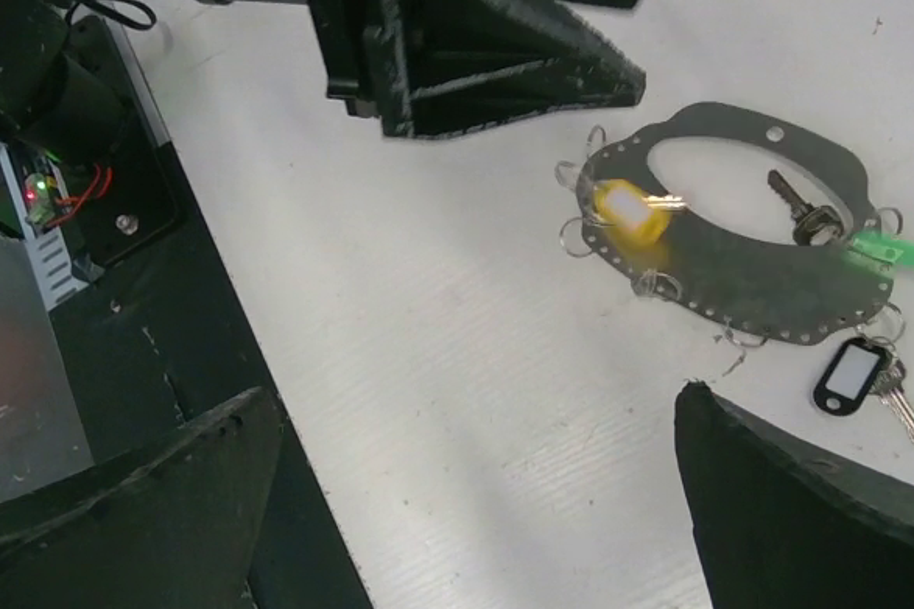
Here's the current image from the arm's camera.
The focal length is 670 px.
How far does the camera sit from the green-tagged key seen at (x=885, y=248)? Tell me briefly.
34.6 centimetres, roughly.
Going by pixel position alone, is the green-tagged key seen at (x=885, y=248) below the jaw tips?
No.
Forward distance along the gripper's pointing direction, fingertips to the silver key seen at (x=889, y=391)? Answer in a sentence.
It's 10.1 centimetres.
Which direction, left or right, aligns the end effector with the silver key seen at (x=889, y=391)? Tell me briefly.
Right for the silver key seen at (x=889, y=391).
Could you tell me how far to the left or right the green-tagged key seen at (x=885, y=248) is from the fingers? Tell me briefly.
Something like 21.1 centimetres to the right.
